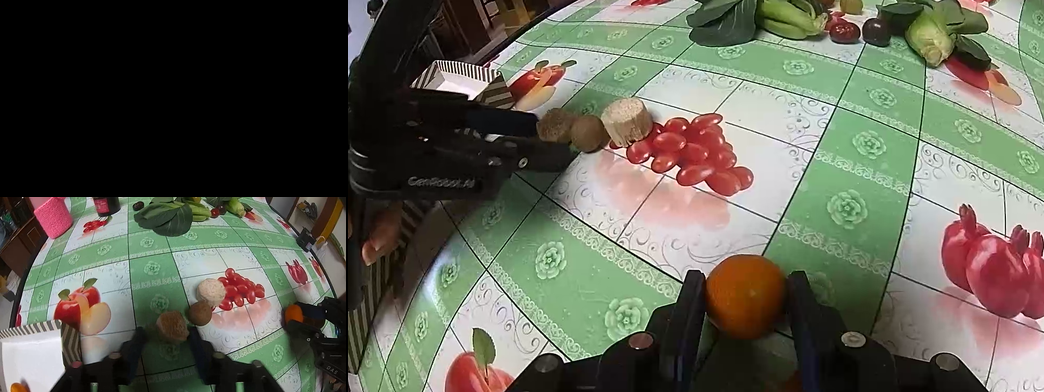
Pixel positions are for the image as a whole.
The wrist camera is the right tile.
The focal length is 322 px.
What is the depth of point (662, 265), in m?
0.144
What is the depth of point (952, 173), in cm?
16.7
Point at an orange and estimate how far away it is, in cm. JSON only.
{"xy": [744, 295], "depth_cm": 10.5}
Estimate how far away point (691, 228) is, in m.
0.155
